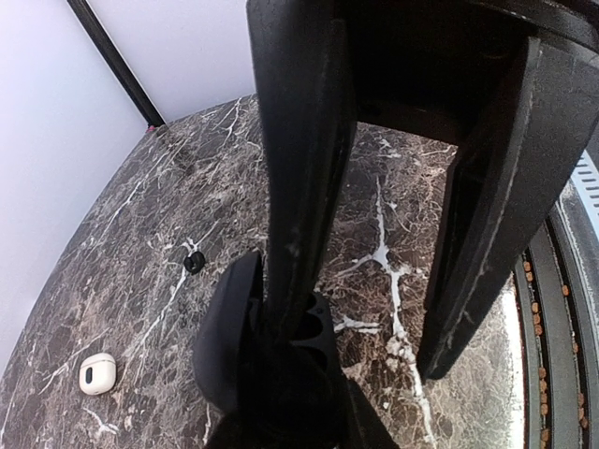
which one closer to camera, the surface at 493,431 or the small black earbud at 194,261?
Should be the surface at 493,431.
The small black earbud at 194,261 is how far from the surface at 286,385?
About 29.4 cm.
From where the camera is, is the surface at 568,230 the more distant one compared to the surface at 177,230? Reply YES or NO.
NO
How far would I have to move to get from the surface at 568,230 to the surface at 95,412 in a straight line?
Just about 49.4 cm.
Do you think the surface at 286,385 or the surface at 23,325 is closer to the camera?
The surface at 286,385, it seems.
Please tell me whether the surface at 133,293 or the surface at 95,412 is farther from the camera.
That's the surface at 133,293.
